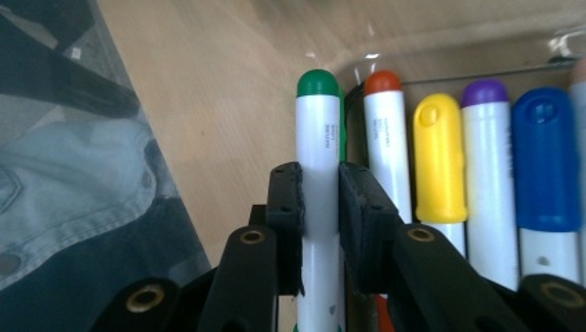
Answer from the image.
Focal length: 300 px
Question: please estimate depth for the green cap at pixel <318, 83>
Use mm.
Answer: ~101 millimeters

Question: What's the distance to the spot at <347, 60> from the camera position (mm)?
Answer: ~143 millimeters

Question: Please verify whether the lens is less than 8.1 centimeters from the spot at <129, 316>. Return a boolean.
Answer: True

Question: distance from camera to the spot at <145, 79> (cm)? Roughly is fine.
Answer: ~18 centimeters

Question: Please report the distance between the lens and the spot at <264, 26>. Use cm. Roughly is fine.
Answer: ~16 centimeters

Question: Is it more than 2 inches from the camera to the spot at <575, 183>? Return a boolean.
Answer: True

